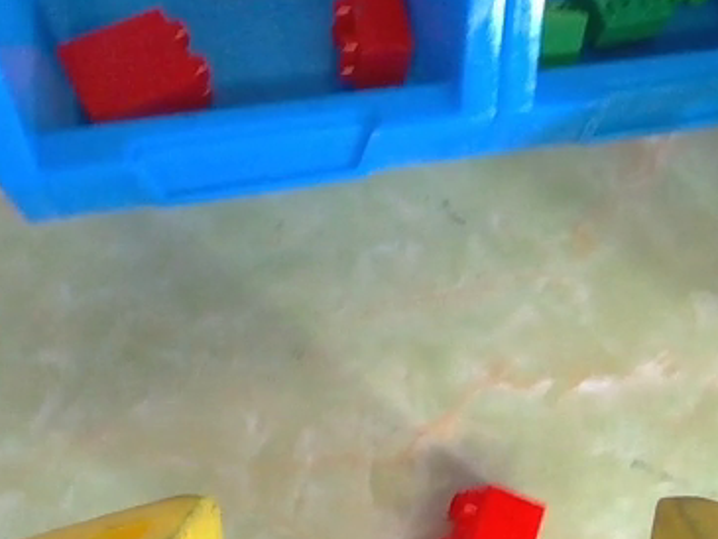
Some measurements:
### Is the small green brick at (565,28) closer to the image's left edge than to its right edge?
No.

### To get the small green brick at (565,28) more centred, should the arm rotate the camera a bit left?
No.

